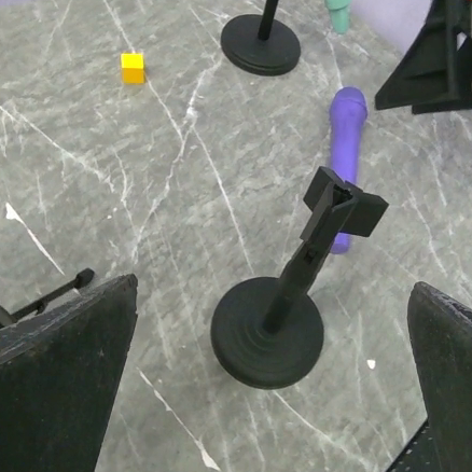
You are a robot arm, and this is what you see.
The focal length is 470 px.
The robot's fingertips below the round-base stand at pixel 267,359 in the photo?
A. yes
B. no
B.
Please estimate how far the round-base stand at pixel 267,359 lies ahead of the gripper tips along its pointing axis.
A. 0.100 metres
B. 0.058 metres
A.
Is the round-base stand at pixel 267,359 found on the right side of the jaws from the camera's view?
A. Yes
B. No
B.
